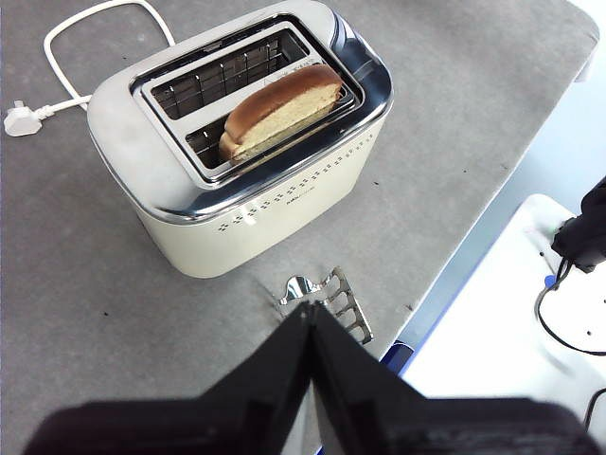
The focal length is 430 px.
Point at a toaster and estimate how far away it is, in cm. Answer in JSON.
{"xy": [213, 212], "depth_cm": 31.8}
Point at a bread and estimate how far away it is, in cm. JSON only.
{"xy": [299, 99], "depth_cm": 31.7}
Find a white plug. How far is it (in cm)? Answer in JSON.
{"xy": [22, 122], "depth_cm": 49.7}
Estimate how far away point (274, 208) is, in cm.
38.2
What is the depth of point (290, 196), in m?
0.383
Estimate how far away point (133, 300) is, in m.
0.457
